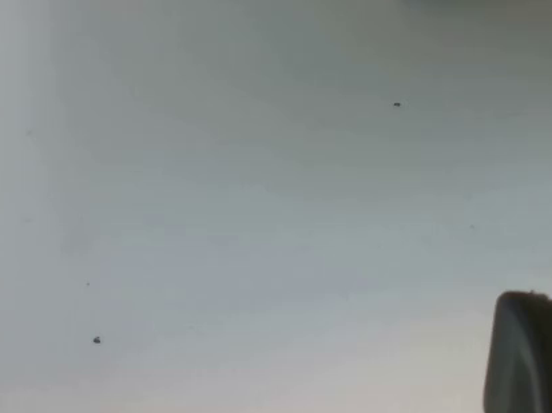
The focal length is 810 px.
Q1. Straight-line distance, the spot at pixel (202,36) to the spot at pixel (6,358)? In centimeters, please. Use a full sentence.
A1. Taking depth into account, the spot at pixel (202,36) and the spot at pixel (6,358) are 21.8 cm apart.

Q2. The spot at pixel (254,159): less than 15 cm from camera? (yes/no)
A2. no

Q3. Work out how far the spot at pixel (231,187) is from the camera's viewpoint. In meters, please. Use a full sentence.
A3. The spot at pixel (231,187) appears at a camera distance of 0.350 m.

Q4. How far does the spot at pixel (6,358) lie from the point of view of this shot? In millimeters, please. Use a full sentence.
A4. The camera sees the spot at pixel (6,358) at a depth of 298 mm.

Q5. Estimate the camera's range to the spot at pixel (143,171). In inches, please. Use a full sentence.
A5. The distance between the lens and the spot at pixel (143,171) is 14.4 in.

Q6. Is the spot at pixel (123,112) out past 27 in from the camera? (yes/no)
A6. no

